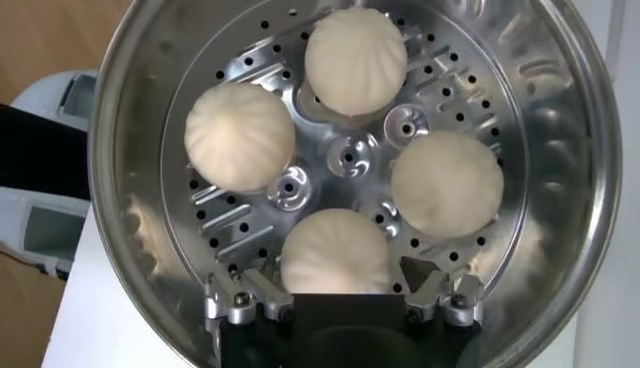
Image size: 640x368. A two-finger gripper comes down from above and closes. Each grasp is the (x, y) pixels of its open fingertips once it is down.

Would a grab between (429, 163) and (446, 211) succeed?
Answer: No

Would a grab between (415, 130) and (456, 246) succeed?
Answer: Yes

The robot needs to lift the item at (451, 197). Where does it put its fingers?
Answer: [[424, 125], [463, 246]]

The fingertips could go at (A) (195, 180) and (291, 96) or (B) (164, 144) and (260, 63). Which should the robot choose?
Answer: A

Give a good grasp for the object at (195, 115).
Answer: [[198, 184], [292, 96]]

